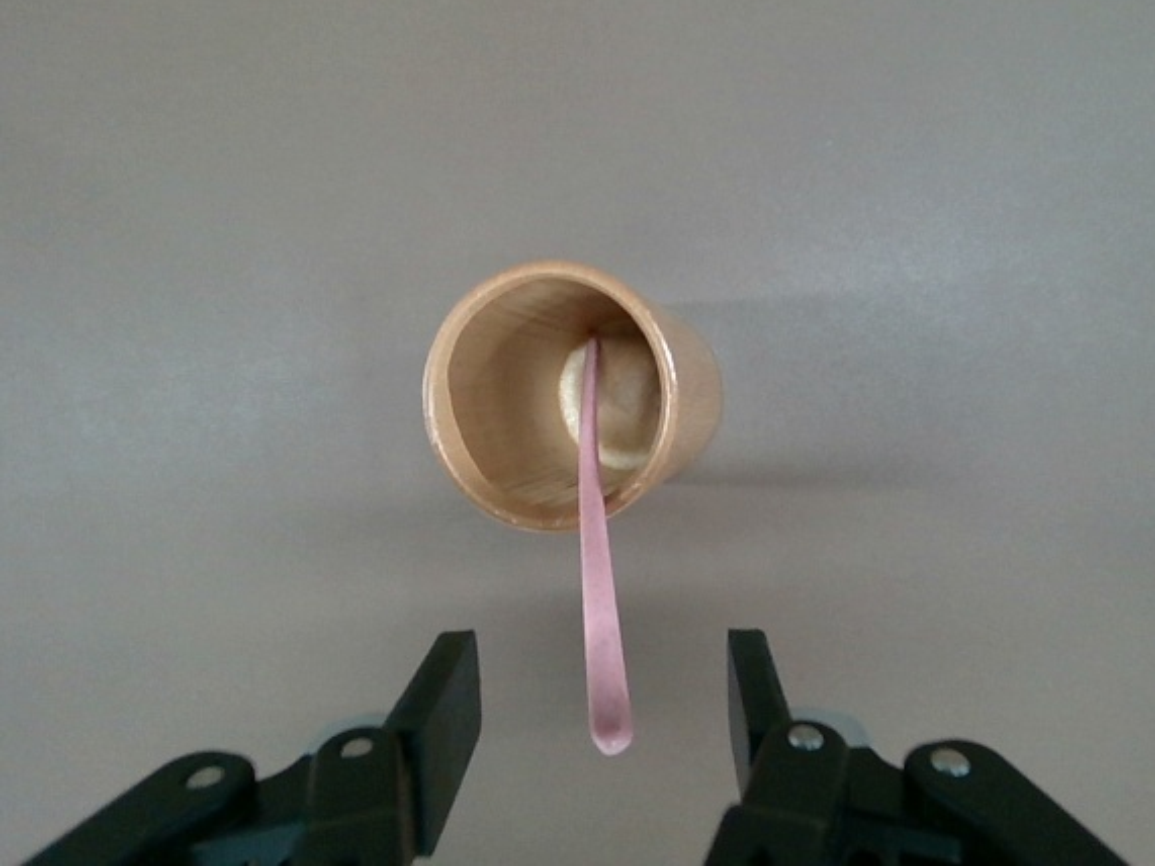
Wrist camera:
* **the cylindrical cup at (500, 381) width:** 8 cm.
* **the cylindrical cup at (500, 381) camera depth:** 30 cm.
